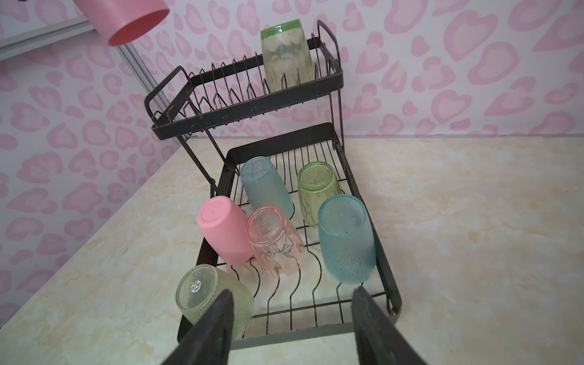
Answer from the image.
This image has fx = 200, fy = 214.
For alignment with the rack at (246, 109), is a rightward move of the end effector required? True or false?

false

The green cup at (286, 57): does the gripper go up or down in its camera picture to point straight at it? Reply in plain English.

It's up.

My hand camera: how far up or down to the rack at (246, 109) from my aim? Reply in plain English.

5.0 cm up relative to the gripper axis.

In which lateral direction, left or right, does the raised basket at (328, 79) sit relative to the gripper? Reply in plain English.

From what I can see, right.

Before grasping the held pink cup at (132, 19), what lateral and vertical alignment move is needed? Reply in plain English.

It needs 15.9 cm to the left and 13.4 cm up.

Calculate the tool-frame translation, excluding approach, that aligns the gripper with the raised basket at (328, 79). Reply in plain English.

To center the raised basket at (328, 79) on the tool axis, the gripper moves 4.5 cm to the right and 8.2 cm up.

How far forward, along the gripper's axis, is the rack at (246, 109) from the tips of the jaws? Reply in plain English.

Roughly 21.6 cm ahead of the tips.

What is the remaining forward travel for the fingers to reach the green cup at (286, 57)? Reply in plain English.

About 28.1 cm, forward only.

